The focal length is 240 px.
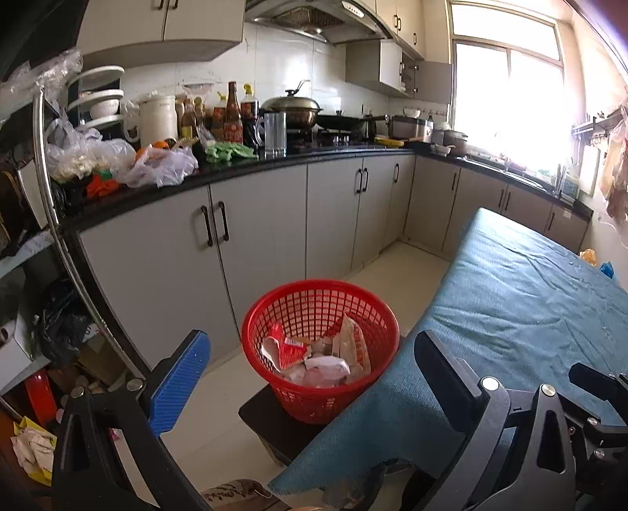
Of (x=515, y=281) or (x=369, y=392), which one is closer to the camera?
(x=369, y=392)

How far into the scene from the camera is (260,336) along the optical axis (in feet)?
1.08

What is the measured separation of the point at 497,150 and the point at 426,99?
2.590 ft

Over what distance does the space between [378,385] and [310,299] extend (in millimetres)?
236

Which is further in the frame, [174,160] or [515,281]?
[174,160]

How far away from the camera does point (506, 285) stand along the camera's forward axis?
0.28 metres

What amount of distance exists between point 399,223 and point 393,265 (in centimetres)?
35.7

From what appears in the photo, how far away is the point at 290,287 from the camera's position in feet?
1.23

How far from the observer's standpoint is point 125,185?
18.65 inches

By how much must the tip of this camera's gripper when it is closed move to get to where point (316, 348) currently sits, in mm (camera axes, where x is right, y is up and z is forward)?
(7, -101, 231)

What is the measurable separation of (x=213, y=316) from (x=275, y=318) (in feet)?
1.71

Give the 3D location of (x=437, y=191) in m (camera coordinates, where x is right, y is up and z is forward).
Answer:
(0.903, 0.510, 1.536)

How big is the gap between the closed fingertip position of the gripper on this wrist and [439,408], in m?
0.13

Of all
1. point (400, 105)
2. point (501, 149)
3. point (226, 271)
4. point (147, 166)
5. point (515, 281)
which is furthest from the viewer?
point (400, 105)

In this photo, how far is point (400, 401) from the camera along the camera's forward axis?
157 mm

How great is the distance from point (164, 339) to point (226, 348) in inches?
11.55

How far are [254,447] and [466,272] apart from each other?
2.735 feet

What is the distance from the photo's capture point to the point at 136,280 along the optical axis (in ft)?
1.74

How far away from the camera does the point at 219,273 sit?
29.42 inches

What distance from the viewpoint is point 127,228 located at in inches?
18.19

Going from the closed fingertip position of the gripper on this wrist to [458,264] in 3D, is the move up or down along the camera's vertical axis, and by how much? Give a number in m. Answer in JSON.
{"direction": "up", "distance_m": 0.031}

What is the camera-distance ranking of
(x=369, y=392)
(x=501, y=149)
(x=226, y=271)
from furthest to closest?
(x=501, y=149), (x=226, y=271), (x=369, y=392)

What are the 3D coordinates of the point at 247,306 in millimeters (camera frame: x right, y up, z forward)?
(-252, -173, 905)

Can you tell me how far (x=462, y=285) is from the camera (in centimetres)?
27.3

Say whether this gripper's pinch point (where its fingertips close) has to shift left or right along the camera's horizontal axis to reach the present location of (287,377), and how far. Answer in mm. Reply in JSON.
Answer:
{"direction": "left", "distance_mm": 33}

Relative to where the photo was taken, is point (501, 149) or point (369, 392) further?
point (501, 149)

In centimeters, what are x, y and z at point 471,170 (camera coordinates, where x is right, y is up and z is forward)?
(107.8, 62.0, 129.4)
